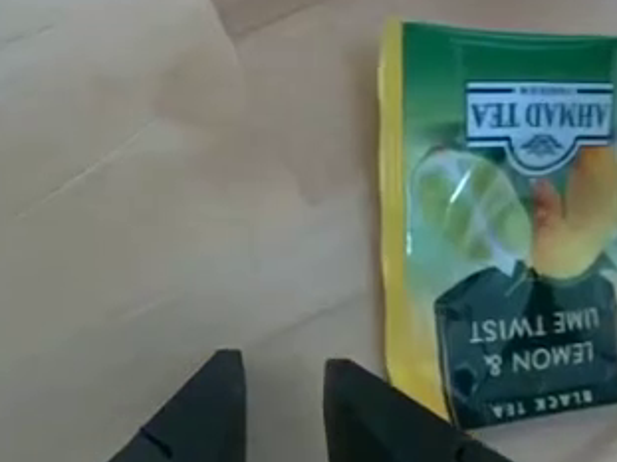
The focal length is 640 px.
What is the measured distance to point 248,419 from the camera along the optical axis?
0.108 metres

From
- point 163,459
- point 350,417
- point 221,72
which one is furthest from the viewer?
point 221,72

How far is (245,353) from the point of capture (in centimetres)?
10.8

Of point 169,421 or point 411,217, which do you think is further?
point 411,217

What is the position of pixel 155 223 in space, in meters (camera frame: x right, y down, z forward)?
(-0.025, -0.001, 0.103)

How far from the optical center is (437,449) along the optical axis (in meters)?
0.073

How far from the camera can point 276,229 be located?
11.2 cm

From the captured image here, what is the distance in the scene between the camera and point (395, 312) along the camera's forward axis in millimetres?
119

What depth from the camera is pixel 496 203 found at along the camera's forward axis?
0.129 metres

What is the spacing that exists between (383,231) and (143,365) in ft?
0.161

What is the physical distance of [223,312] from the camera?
10.7cm

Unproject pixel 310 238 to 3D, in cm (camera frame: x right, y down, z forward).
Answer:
(0.0, 0.2, 11.4)

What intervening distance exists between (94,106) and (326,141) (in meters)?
0.041

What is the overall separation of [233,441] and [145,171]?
4.8cm

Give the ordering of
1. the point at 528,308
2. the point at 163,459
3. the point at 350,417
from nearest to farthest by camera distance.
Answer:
the point at 163,459
the point at 350,417
the point at 528,308

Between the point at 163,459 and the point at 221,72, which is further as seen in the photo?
the point at 221,72

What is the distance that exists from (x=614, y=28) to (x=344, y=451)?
0.354 feet

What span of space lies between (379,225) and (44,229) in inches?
2.31

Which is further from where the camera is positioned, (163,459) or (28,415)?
(28,415)

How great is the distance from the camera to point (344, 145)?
118mm

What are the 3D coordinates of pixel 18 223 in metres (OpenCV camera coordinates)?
(-0.045, -0.001, 0.095)

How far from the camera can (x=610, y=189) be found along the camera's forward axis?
5.52 inches
